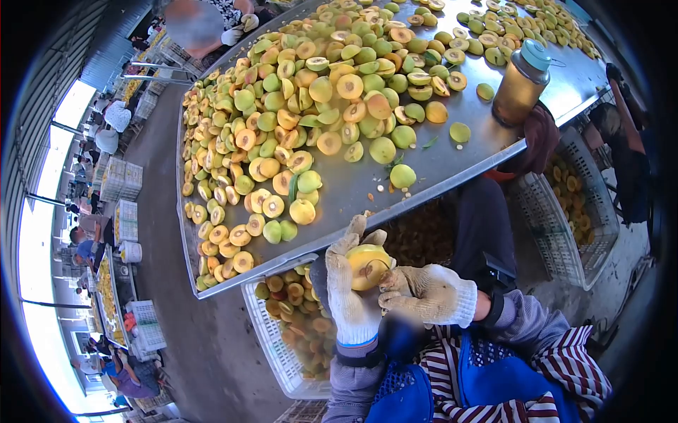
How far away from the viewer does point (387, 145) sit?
0.467 metres

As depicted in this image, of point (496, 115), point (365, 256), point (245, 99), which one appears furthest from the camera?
point (245, 99)

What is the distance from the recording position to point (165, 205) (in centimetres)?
150.4

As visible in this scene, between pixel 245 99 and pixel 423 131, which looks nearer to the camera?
pixel 423 131

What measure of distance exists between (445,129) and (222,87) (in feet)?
2.577

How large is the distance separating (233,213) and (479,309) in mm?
705

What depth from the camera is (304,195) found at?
0.520 metres

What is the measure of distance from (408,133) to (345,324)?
1.392 feet

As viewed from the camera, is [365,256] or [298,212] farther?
[298,212]

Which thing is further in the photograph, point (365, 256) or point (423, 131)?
point (423, 131)

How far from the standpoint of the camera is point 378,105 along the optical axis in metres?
0.432

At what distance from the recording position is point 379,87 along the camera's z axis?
453 mm

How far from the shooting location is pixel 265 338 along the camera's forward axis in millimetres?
692

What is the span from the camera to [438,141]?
0.458 meters

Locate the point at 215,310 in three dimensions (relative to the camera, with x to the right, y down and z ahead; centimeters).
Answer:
(-76.0, 64.3, 112.2)

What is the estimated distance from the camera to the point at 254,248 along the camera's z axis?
0.601 m

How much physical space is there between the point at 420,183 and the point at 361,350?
1.197 ft

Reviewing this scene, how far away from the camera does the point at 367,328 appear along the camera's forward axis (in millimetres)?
246

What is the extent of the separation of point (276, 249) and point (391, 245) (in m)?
0.389

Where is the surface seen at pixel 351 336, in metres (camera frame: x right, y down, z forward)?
(0.022, 0.163, 0.243)

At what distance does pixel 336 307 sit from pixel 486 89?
2.016 feet

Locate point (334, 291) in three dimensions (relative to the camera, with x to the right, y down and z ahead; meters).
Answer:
(0.001, 0.091, 0.228)

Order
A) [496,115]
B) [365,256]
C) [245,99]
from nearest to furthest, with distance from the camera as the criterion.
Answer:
[365,256] → [496,115] → [245,99]
